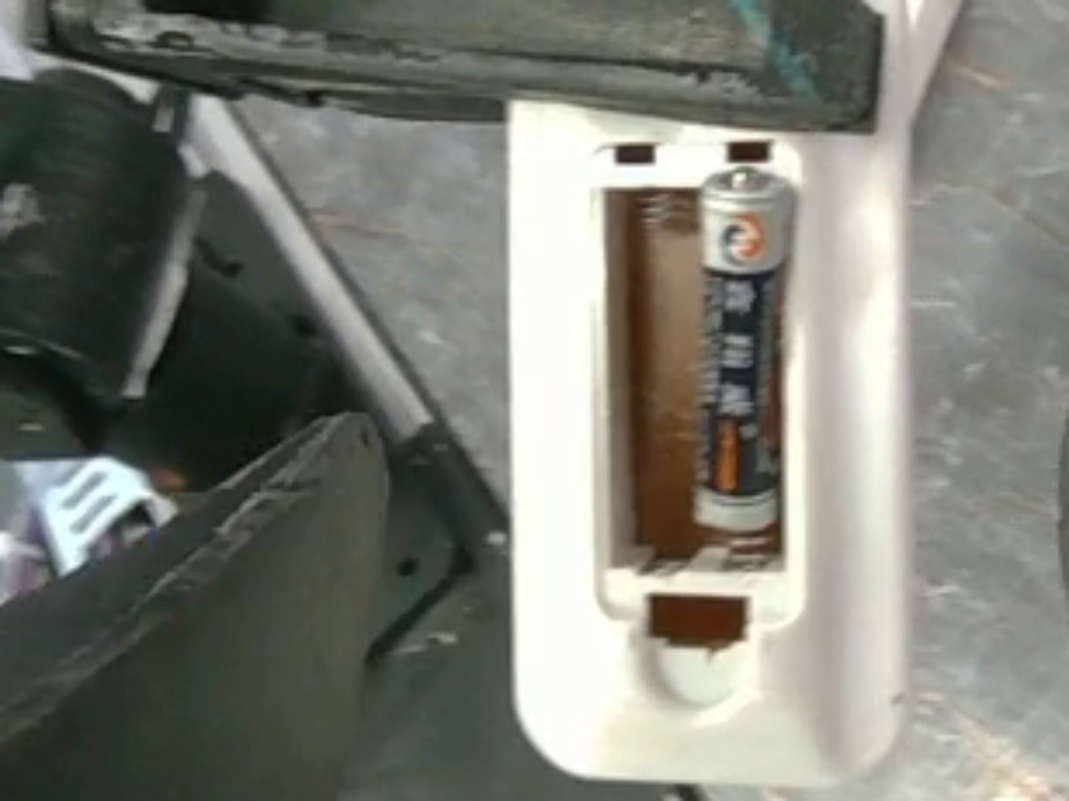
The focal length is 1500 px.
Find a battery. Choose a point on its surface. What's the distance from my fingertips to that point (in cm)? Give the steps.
Where the fingertips would meet: pixel (717, 448), depth ~ 14.9 cm
Battery: pixel (744, 199), depth ~ 17.2 cm
Ahead = object depth - fingertip depth = 17.2 - 14.9 = 2.3 cm
Right of the fingertips ~ 0.3 cm
Down from the fingertips ~ -2.6 cm
Distance = sqrt(ahead**2 + right**2 + down**2) = sqrt(2.3**2 + 0.3**2 + (-2.6)**2) = 3.5 cm
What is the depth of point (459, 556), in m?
0.417
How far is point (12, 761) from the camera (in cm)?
7.3
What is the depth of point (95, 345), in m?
0.360
